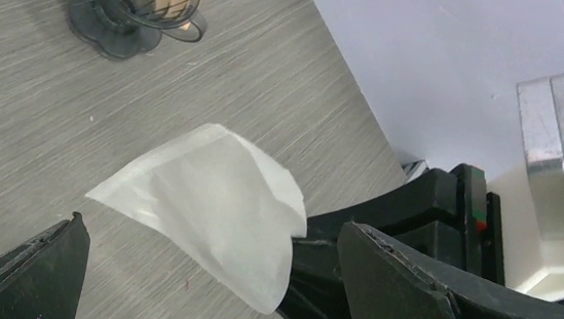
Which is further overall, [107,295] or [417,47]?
[417,47]

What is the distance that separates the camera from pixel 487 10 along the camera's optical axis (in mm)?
565

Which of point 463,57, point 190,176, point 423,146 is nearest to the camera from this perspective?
point 190,176

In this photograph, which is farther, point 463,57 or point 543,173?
point 463,57

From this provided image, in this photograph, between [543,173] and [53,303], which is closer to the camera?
[53,303]

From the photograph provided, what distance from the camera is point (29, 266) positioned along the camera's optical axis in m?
0.095

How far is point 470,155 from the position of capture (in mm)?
677

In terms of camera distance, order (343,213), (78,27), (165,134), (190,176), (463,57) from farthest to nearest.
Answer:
(463,57)
(165,134)
(78,27)
(343,213)
(190,176)

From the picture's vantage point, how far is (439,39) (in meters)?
0.611

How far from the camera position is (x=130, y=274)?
377mm

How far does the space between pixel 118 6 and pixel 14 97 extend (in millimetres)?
116

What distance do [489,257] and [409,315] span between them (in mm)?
90

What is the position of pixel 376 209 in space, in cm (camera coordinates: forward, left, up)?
(20.4, -4.1, -2.3)

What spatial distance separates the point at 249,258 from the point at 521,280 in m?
0.106

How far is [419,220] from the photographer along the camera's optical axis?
0.186 meters

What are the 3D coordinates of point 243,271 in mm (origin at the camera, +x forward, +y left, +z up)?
(206, 18, -53)

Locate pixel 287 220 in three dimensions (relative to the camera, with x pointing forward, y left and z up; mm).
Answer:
(198, -2, -27)

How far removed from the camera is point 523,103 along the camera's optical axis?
150 mm

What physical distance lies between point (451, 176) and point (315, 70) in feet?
1.425

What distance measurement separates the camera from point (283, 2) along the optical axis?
0.593m

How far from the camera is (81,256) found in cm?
13.4

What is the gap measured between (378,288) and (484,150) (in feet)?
1.976

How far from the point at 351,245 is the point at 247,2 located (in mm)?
467
